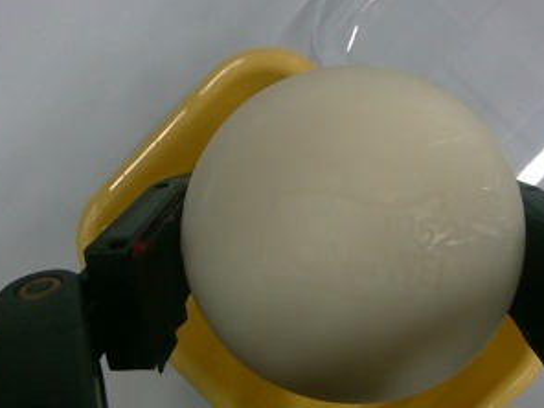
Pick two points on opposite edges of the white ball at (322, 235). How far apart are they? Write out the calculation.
True span ≈ 6.5 cm
Endpoints: (182, 235), (522, 235)
Span in pixels = 522 − 182 = 340 px
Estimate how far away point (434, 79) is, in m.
0.147
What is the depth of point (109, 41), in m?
0.152
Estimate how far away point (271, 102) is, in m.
0.075
